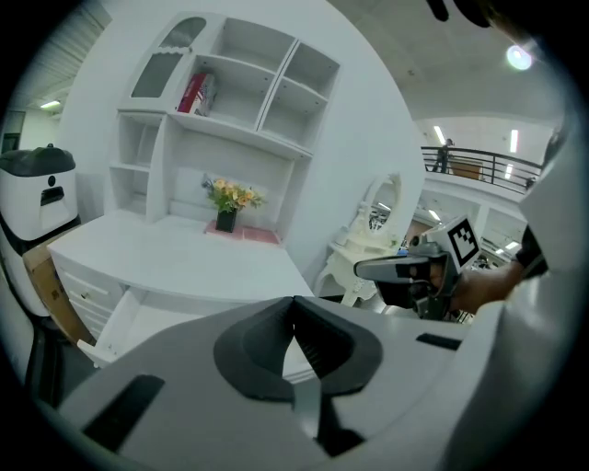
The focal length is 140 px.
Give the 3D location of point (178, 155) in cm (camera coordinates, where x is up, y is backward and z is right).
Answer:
(43.7, -59.6, -65.5)

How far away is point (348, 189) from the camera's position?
1.09 meters

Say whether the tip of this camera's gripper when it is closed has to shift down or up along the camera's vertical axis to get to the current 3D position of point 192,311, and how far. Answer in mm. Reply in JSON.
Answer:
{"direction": "down", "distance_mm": 211}

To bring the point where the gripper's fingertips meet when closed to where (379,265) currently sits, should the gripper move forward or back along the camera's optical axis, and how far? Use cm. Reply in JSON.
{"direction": "forward", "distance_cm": 5.8}

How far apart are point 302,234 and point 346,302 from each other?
0.63 metres

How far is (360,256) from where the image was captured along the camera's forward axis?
3.679ft

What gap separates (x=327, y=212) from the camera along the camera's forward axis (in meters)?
1.10

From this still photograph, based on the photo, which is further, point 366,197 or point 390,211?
point 390,211

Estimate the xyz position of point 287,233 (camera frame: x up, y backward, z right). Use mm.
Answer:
(-5, -771, -31)

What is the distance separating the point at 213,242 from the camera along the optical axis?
0.59m

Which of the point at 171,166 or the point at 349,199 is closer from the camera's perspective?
the point at 171,166

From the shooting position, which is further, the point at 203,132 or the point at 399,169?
the point at 399,169

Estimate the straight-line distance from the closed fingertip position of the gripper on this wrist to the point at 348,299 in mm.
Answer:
1017

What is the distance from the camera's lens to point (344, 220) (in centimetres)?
119.7

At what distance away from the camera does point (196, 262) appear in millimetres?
425

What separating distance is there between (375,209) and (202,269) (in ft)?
4.83

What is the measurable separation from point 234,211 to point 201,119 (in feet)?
1.50

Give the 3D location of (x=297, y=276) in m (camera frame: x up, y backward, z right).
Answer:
(-0.187, -0.569, 0.020)

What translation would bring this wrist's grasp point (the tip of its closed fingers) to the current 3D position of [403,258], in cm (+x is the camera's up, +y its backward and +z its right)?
(1.6, -5.2, 14.6)

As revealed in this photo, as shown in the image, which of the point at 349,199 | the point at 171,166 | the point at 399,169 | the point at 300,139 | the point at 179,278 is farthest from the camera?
the point at 399,169

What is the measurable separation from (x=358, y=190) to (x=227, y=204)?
1056 millimetres

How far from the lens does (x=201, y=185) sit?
2.135ft

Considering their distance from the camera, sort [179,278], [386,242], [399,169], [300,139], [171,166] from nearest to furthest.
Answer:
[179,278] < [171,166] < [300,139] < [399,169] < [386,242]

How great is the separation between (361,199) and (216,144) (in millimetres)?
1200

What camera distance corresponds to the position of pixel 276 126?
28.98 inches

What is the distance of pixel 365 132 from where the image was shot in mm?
944

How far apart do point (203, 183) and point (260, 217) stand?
41.1cm
